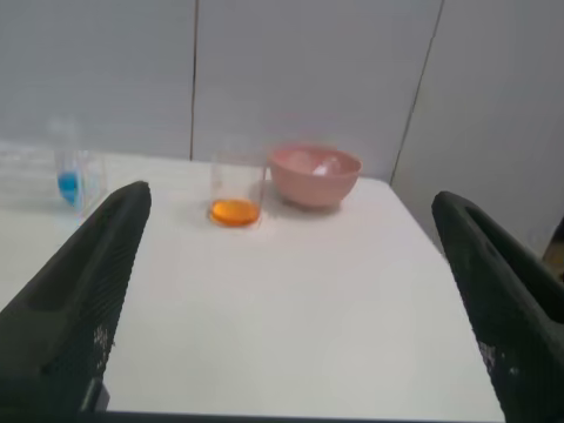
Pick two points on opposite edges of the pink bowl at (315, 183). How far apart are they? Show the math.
Real span ≈ 12.6 cm
Edge pixels: (272, 176), (357, 176)
Span in the image = 357 - 272 = 85 px
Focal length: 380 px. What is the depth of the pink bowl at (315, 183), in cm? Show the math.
Depth = focal length × real span / span in the image = 380 × 12.6 / 85 = 56.3 cm
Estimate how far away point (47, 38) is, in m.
0.637
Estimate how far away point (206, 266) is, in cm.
44.3
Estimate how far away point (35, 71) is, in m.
0.662
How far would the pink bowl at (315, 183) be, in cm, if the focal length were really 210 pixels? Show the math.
Depth = focal length × real span / span in the image = 210 × 12.6 / 85 = 31.1 cm
